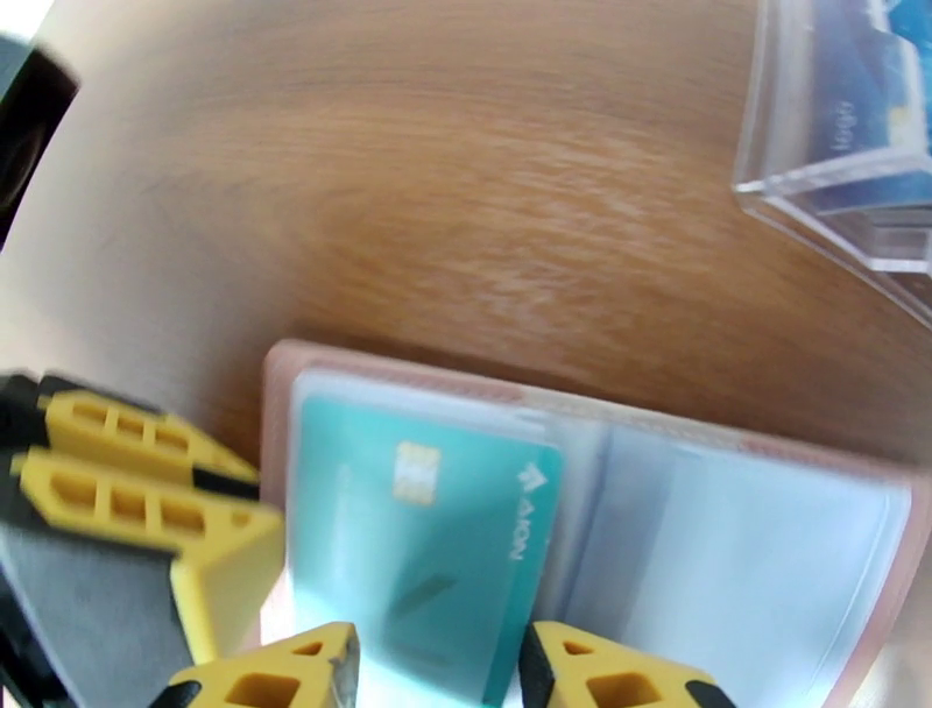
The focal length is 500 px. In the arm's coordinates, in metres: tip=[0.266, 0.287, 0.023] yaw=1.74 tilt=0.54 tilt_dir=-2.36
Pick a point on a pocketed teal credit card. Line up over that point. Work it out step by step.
Pocketed teal credit card: at (422, 517)
Going straight down, the gripper lands at: (470, 626)
Gap right in the image ≈ -0.010 m
Gap up in the image ≈ 0.024 m
Image right, in the arm's axes = (cos(yaw), sin(yaw)) = (cos(1.74), sin(1.74)) = (-0.168, 0.986)
Image up, in the arm's axes = (-sin(yaw), cos(yaw)) = (-0.986, -0.168)
Move = gap right × image right + gap up × image up = -0.010 × (-0.168, 0.986) + 0.024 × (-0.986, -0.168) = (-0.022, -0.014) m
New position = tip + move = (0.266, 0.287) + (-0.022, -0.014) = (0.244, 0.273) m
Distance to move = √((-0.022)² + (-0.014)²) = 0.026 m
Lined up already (within 0.02 m)? 0.026 ≥ 0.02, so no
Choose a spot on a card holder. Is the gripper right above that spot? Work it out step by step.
Card holder: at (752, 559)
Going straight down, the gripper lands at: (470, 626)
Gap right in the image ≈ 0.056 m
Gap up in the image ≈ 0.015 m
Image right, in the arm's axes = (cos(yaw), sin(yaw)) = (cos(1.74), sin(1.74)) = (-0.168, 0.986)
Image up, in the arm's axes = (-sin(yaw), cos(yaw)) = (-0.986, -0.168)
Move = gap right × image right + gap up × image up = 0.056 × (-0.168, 0.986) + 0.015 × (-0.986, -0.168) = (-0.024, 0.053) m
New position = tip + move = (0.266, 0.287) + (-0.024, 0.053) = (0.242, 0.340) m
Distance to move = √((-0.024)² + 0.053²) = 0.058 m
Lined up (within 0.02 m)? 0.058 ≥ 0.02, so no
